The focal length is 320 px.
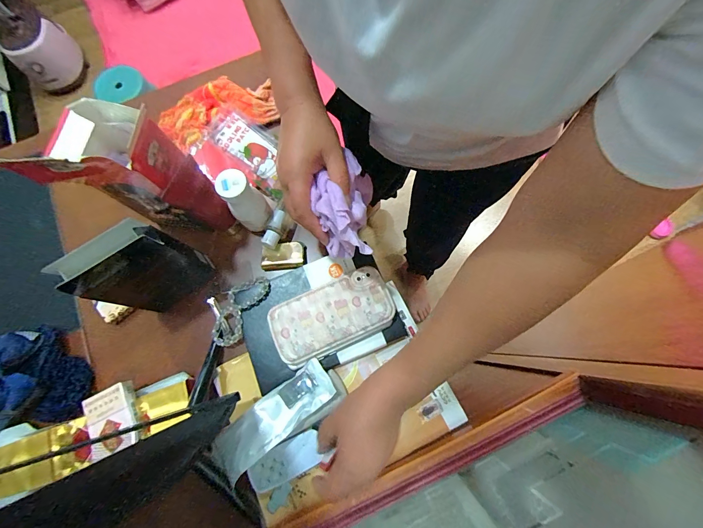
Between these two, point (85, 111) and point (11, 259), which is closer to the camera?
point (85, 111)

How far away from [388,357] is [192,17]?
80.99 inches

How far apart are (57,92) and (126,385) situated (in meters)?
1.632

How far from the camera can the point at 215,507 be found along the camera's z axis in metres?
0.379

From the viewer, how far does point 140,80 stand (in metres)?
1.378

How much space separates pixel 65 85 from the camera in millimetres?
1427

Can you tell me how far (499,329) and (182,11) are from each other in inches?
84.94

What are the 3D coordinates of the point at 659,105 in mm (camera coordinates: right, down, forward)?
(150, -77, 156)

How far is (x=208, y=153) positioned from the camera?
0.488 metres

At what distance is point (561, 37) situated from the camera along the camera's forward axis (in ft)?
0.544

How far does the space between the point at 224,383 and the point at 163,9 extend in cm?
201.9

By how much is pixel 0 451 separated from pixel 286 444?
0.350m

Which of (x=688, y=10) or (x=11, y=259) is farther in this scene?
(x=11, y=259)

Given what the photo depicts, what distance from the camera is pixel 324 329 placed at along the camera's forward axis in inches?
16.39

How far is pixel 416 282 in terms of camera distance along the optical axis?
130.2 centimetres

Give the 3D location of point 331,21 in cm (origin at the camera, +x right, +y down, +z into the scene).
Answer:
(-1.4, -16.8, 22.2)

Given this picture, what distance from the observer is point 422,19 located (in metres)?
0.189

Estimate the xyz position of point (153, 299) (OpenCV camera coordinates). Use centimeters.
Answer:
(-26.6, 4.8, 43.0)

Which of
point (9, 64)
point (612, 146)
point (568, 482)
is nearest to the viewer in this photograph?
point (612, 146)

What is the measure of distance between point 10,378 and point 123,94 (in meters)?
1.337

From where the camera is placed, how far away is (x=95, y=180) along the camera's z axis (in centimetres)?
34.0

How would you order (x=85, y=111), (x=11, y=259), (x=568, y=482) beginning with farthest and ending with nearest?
(x=11, y=259)
(x=85, y=111)
(x=568, y=482)

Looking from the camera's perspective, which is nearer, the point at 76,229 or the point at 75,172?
the point at 75,172
